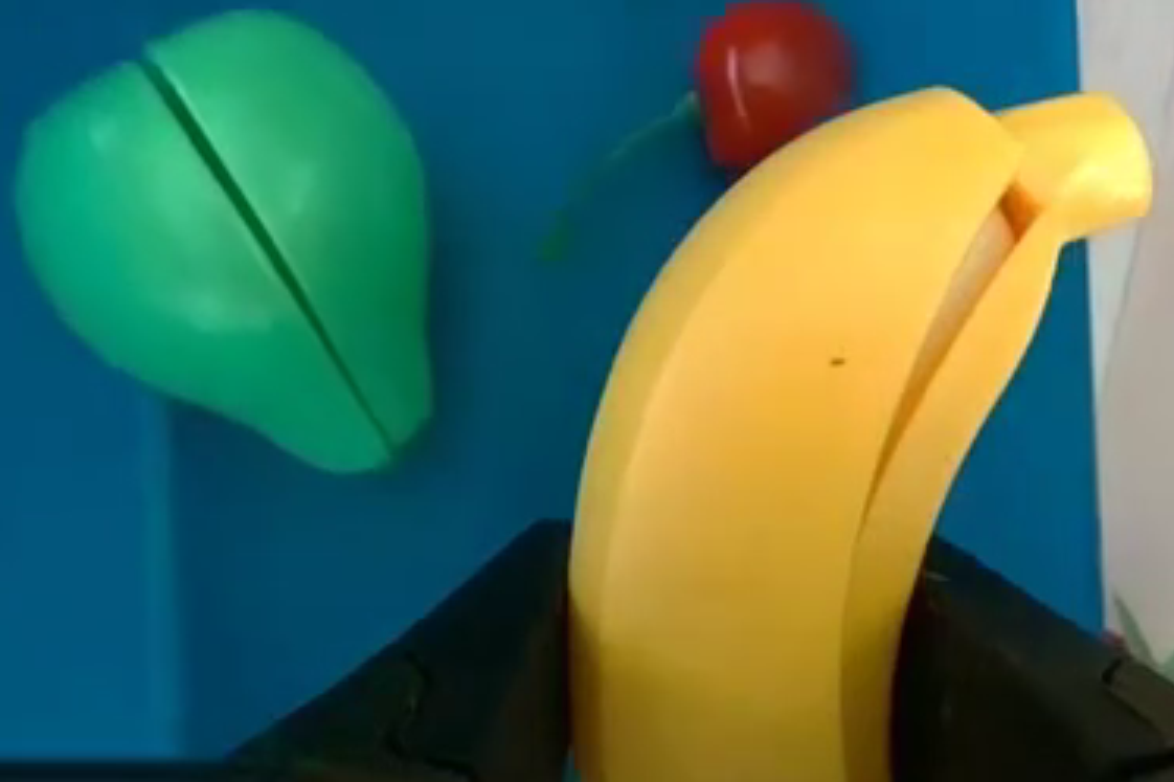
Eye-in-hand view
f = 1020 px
To move the banana at column 798, row 475 to the centre of the picture, should it be slid right or left?
Left.
To avoid crossing, the arm entering from the image's right edge should take which object, the banana at column 798, row 475 or the green pear at column 218, row 240?
The banana.
In a depth map coloured red for near and blue for far, would the banana at column 798, row 475 be redder than the green pear at column 218, row 240?
Yes.
